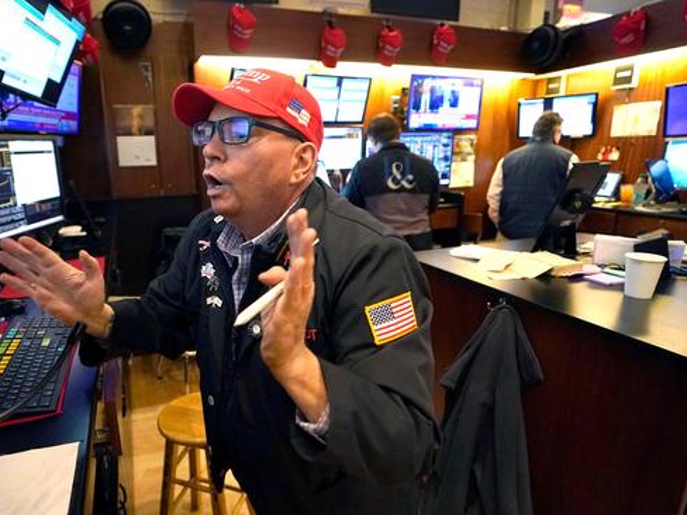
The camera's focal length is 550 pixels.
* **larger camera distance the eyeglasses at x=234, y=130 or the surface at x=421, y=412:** The eyeglasses at x=234, y=130.
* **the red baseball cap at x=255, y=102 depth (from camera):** 940 mm.
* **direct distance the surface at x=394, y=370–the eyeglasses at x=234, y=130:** 482 mm.
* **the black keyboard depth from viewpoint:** 937 mm.
